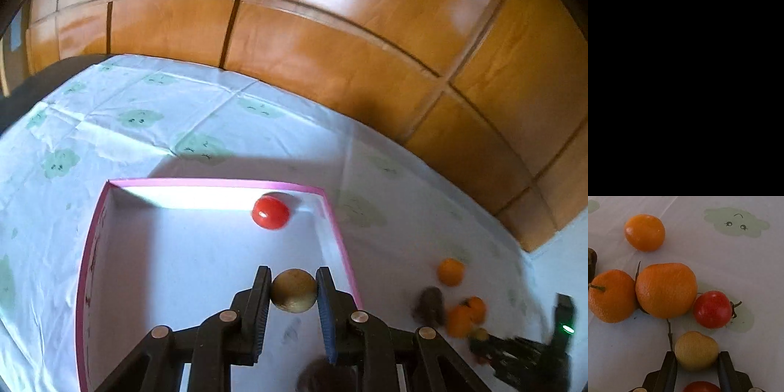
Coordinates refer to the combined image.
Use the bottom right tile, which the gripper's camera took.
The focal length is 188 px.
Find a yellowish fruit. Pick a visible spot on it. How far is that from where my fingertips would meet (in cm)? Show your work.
Where the fingertips would meet: at (698, 358), depth ≈ 12.9 cm
Yellowish fruit: at (697, 350), depth ≈ 10.5 cm
Forward = object depth - fingertip depth = 10.5 - 12.9 = -2.4 cm
Right of the fingertips ≈ -0.1 cm
Down from the fingertips ≈ -1.1 cm
Distance = sqrt(forward^2 + right^2 + down^2) = sqrt((-2.4)^2 + (-0.1)^2 + (-1.1)^2) = 2.6 cm
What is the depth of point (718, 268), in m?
0.150
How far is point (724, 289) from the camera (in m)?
0.143
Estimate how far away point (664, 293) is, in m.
0.111
